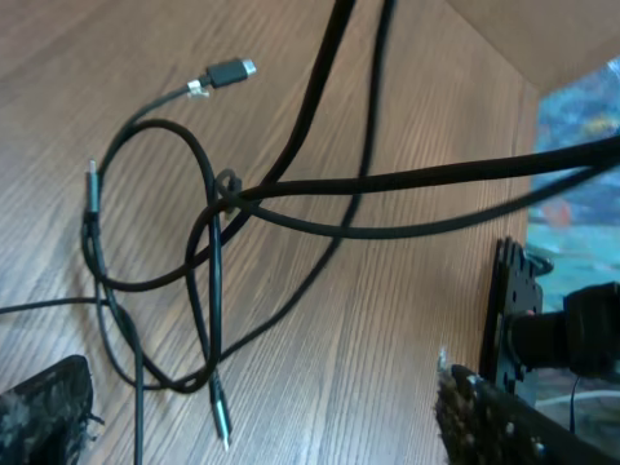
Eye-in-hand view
**For the log: distance between pixel x=203, y=358 and pixel x=27, y=287? Answer in cm. Format: JSON**
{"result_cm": 14.8}

**What distance separates pixel x=142, y=123 from the camera? Answer in cm. Format: JSON**
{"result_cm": 38.5}

**distance camera pixel x=203, y=358
Answer in cm. Format: JSON**
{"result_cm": 35.1}

**Of the two, pixel x=27, y=287 and pixel x=477, y=425, which is closest to the camera? Format: JSON**
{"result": "pixel x=477, y=425"}

